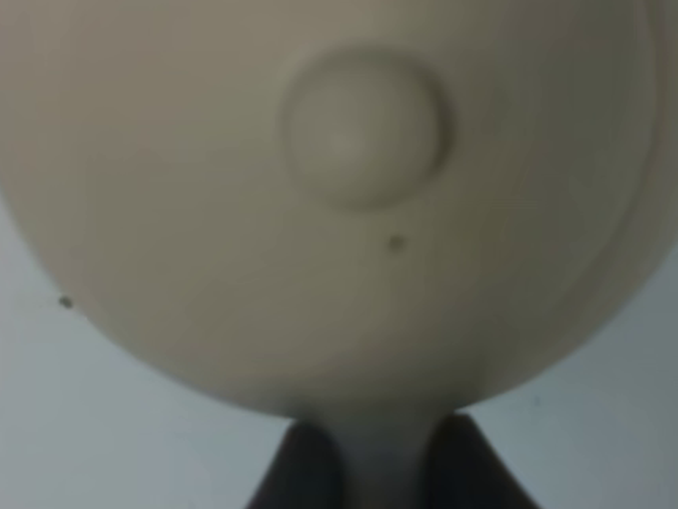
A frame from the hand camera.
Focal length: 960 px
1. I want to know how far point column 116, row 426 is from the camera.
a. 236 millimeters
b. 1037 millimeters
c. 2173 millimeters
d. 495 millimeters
a
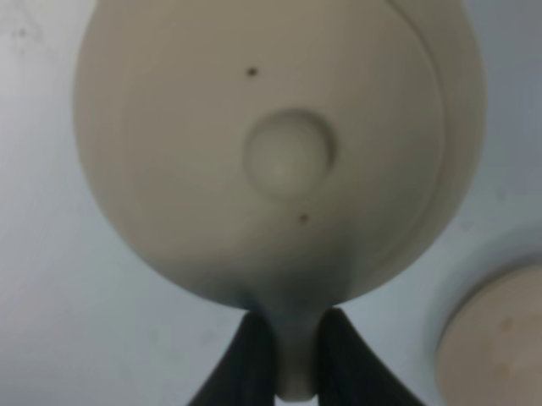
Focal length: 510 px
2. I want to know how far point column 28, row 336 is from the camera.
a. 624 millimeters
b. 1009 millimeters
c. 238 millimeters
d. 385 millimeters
c
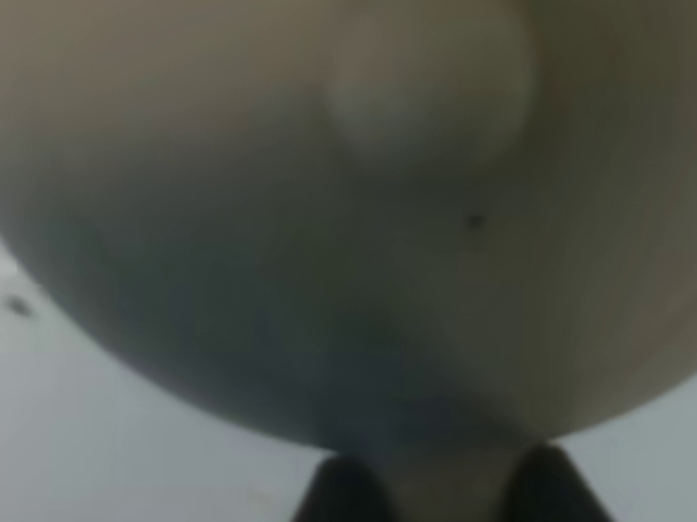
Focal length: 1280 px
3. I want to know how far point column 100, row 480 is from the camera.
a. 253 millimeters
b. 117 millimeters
a
